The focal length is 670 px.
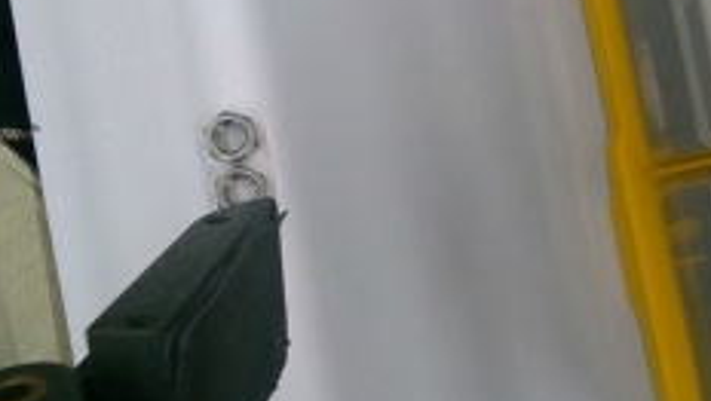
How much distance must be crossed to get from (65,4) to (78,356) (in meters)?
0.152

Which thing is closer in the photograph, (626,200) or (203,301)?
(203,301)

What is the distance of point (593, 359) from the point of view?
30.5cm

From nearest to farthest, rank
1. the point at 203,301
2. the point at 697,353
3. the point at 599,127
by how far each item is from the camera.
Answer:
1. the point at 203,301
2. the point at 697,353
3. the point at 599,127

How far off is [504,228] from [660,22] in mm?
114

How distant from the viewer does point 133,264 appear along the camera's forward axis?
0.303m

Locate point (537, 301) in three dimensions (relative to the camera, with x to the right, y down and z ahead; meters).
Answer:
(0.086, 0.048, 0.306)

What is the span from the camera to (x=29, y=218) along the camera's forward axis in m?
0.325

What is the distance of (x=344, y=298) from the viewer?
30.4cm

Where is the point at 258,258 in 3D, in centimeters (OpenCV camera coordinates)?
(-1.2, 0.8, 9.0)

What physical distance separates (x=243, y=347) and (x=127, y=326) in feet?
0.062

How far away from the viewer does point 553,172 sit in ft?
1.019

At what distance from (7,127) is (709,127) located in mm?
314

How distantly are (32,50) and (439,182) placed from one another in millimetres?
186

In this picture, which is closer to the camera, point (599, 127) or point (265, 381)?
point (265, 381)

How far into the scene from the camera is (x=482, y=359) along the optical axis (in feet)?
0.996

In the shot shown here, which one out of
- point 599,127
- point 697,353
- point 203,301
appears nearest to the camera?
point 203,301

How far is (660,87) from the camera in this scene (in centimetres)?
26.8

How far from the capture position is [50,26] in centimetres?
30.8

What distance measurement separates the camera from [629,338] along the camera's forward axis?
0.306 metres

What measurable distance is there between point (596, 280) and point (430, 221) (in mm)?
85

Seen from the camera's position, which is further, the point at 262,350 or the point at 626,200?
the point at 626,200

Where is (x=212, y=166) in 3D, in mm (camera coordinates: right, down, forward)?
(-62, -15, 307)
